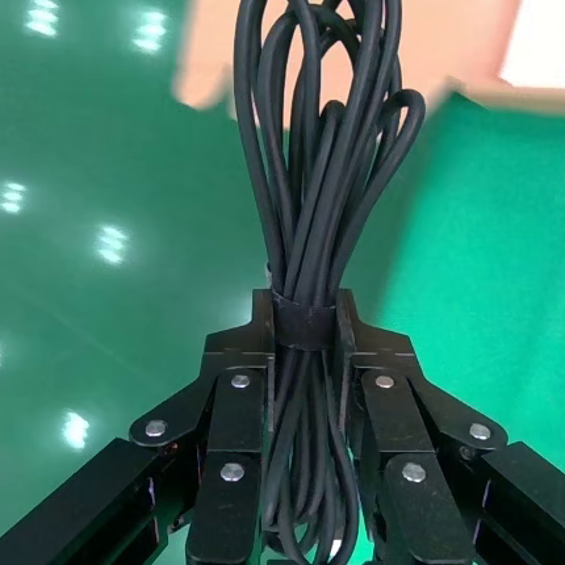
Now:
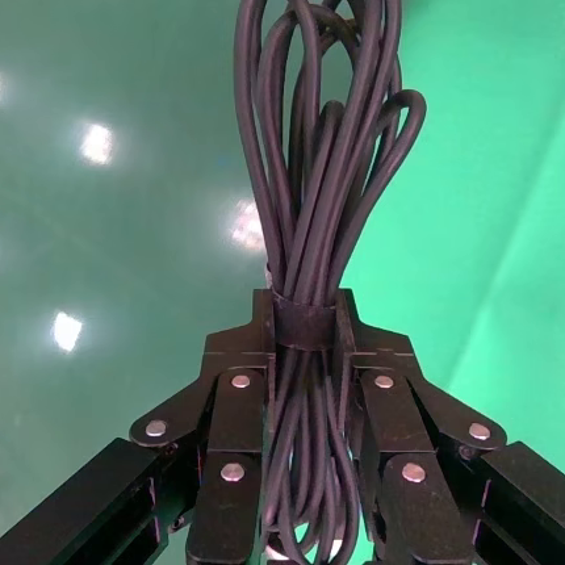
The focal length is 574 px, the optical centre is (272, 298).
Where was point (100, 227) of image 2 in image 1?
[117, 331]
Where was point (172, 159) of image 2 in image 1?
[189, 272]
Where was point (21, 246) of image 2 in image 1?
[38, 345]
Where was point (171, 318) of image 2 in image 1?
hidden
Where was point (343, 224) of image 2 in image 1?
on the gripper
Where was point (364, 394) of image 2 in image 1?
on the gripper
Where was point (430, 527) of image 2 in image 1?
on the gripper
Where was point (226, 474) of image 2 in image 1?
on the gripper
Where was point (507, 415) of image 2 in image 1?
hidden
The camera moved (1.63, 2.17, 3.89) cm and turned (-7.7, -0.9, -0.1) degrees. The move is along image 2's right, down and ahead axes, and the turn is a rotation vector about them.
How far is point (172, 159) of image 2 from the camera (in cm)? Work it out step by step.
Same point in image 1: (189, 272)
Lens distortion: small
Without the rotation = (189, 272) rotated by (7.7, 0.9, 0.1) degrees = (197, 194)
Shift in y = 194 − 159 = 35 px
Pixels from centre = 194 − 298 = -104 px
Depth = (focal length × move down − pixels from centre × move ahead) ÷ shift = (574 × 2.17 − (-104) × 3.89) ÷ 35 = (1245.58 − (-404.56)) ÷ 35 = 1650.14 ÷ 35 = 47.1 cm
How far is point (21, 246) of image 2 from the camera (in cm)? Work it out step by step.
Same point in image 1: (38, 345)
Lens distortion: small
Without the rotation = (38, 345) rotated by (7.7, 0.9, 0.1) degrees = (49, 267)
Shift in x = 49 − 21 = 28 px
Pixels from centre = 49 − 272 = -223 px
Depth = (focal length × move right − pixels from centre × move ahead) ÷ shift = (574 × 1.63 − (-223) × 3.89) ÷ 28 = (935.62 − (-867.47)) ÷ 28 = 1803.09 ÷ 28 = 64.4 cm
